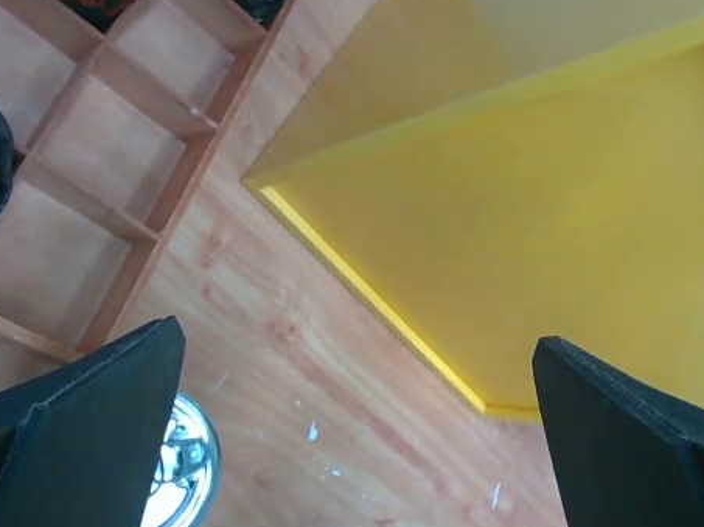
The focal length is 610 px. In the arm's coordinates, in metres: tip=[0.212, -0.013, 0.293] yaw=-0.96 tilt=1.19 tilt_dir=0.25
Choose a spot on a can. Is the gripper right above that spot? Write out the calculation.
Can: pixel (185, 481)
Where the gripper would land: (43, 357)
Offset right in the image: about 0.045 m
Offset up in the image: about -0.060 m
Image right, in the arm's axes = (cos(yaw), sin(yaw)) = (cos(-0.96), sin(-0.96)) = (0.574, -0.819)
Image up, in the arm's axes = (-sin(yaw), cos(yaw)) = (0.819, 0.574)
Move = offset right * image right + offset up * image up = 0.045 * (0.574, -0.819) + (-0.060) * (0.819, 0.574) = (-0.023, -0.071) m
Goal = tip + move = (0.212, -0.013) + (-0.023, -0.071) = (0.189, -0.084) m
Length of the move = sqrt((-0.023)^2 + (-0.071)^2) = 0.075 m
Lined up (within 0.02 m)? 0.075 >= 0.02, so no
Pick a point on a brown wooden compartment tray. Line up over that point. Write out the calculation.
Brown wooden compartment tray: pixel (120, 115)
Where the gripper would land: (43, 357)
Offset right in the image: about 0.029 m
Offset up in the image: about 0.159 m
Image right, in the arm's axes = (cos(yaw), sin(yaw)) = (cos(-0.96), sin(-0.96)) = (0.574, -0.819)
Image up, in the arm's axes = (-sin(yaw), cos(yaw)) = (0.819, 0.574)
Move = offset right * image right + offset up * image up = 0.029 * (0.574, -0.819) + 0.159 * (0.819, 0.574) = (0.147, 0.068) m
Goal = tip + move = (0.212, -0.013) + (0.147, 0.068) = (0.359, 0.055) m
Length of the move = sqrt(0.147^2 + 0.068^2) = 0.162 m
Lined up before the move (within 0.02 m)? 0.162 >= 0.02, so no
